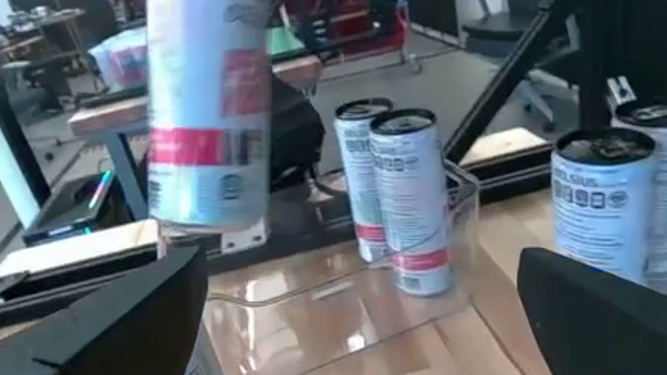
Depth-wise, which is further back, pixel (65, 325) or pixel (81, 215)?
That's pixel (81, 215).
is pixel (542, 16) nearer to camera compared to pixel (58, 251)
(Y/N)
Y
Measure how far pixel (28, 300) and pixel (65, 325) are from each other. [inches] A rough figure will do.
It comes to 22 inches.
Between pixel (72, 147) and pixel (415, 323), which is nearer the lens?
Pixel (415, 323) sits closer.
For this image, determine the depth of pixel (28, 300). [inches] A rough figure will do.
Depth: 21 inches.
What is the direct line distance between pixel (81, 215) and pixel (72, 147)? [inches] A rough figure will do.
~84 inches
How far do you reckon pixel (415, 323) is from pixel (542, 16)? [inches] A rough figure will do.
approx 14 inches
